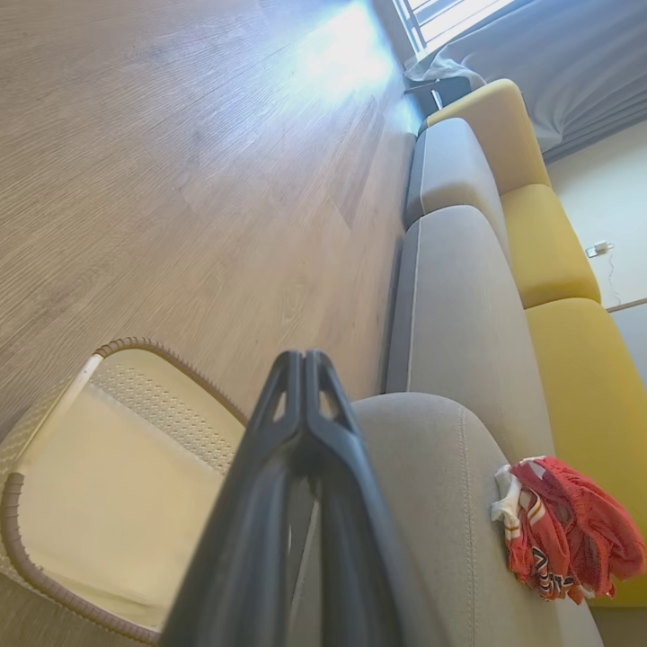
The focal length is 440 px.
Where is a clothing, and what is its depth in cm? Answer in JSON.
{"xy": [572, 536], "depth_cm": 54.1}
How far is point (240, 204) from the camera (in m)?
0.918
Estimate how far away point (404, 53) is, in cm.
330.9
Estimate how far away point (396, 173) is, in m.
2.132
